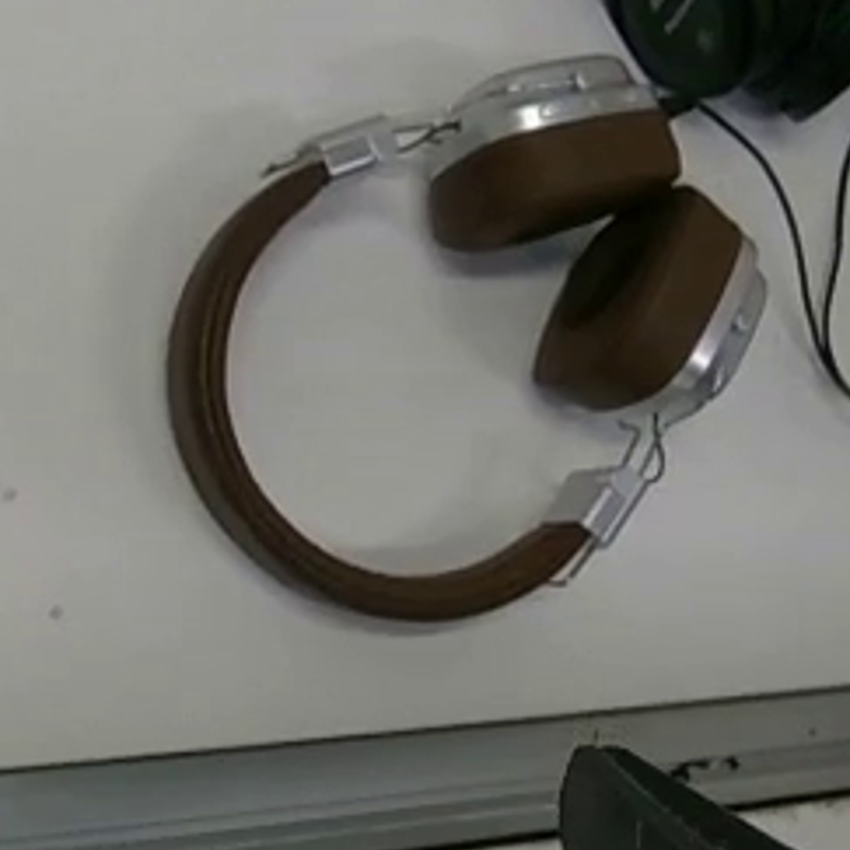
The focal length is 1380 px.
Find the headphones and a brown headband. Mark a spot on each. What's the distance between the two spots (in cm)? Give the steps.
Headphones: at (554, 148), depth ~ 41.9 cm
Brown headband: at (491, 585), depth ~ 44.5 cm
Offset across the image ~ 13.4 cm
Depth offset = 44.5 - 41.9 = 2.6 cm
Straight-line distance = sqrt(offset across the image**2 + depth offset**2) = sqrt(13.4**2 + 2.6**2) = 13.6 cm
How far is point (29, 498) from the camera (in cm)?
42.0
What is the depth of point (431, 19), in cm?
48.2
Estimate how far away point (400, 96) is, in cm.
47.6
